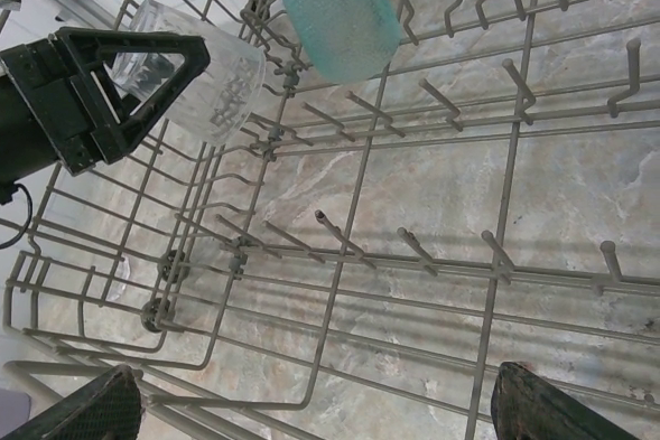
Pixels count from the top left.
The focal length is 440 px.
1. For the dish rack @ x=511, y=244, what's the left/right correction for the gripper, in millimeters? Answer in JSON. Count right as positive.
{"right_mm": 131}
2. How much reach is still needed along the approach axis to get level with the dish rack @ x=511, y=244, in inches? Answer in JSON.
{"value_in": 7}
